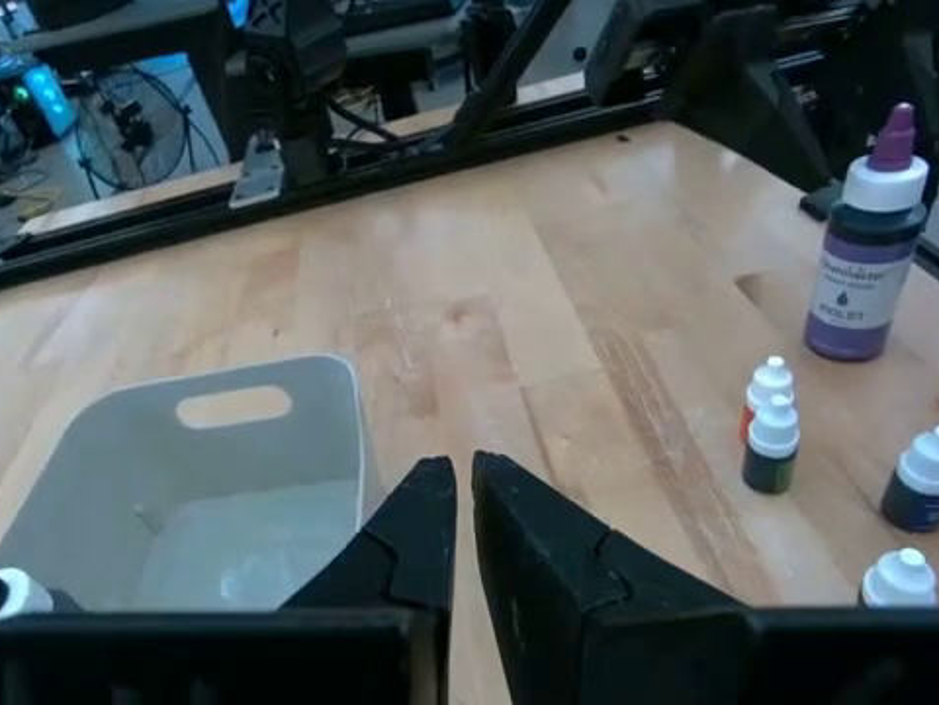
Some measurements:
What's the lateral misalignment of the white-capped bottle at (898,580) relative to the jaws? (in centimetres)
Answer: 14.2 right
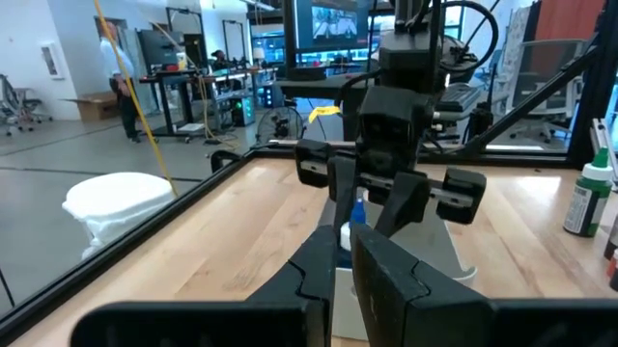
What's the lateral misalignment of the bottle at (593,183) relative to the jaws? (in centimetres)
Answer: 34.5 right
